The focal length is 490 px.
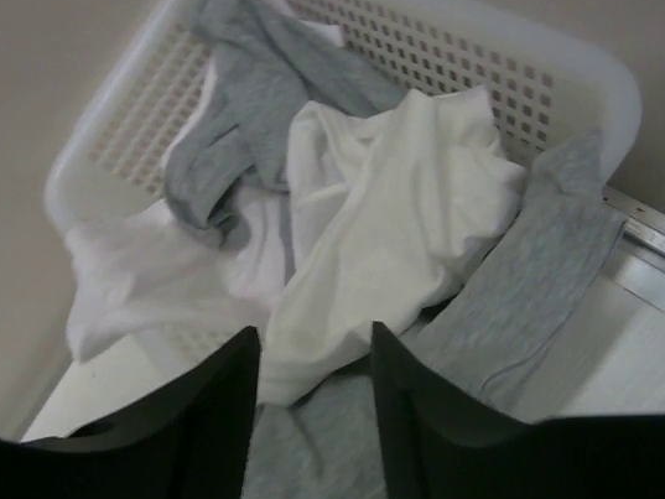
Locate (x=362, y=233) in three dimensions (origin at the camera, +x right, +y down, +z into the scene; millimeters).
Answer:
(16, -9, 271)

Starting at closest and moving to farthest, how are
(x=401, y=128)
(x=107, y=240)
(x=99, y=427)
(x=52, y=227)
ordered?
(x=99, y=427) < (x=401, y=128) < (x=107, y=240) < (x=52, y=227)

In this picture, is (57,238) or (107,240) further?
(57,238)

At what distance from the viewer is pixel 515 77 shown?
10.12 inches

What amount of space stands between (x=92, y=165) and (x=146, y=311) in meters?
0.156

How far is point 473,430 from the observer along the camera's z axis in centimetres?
7.0

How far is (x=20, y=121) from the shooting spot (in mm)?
357

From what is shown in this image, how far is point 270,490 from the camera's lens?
0.228 meters

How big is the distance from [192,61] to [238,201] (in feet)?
0.398

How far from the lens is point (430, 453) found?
0.066m

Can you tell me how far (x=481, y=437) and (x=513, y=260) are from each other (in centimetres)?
15.4

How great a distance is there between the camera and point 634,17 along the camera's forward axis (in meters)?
0.191

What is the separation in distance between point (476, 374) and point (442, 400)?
12.1 centimetres

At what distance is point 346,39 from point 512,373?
270 millimetres

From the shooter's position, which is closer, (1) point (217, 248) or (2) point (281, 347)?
(2) point (281, 347)

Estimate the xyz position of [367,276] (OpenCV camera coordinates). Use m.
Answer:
(0.019, 0.015, 0.266)

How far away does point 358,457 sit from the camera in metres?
0.217

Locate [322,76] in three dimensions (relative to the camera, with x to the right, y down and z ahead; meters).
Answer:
(-0.007, -0.129, 0.369)

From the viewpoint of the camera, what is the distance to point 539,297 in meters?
0.195

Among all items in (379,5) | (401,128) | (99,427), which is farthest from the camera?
(379,5)

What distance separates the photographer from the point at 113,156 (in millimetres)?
392

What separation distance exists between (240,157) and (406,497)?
32.3 centimetres

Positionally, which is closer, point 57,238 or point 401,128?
point 401,128
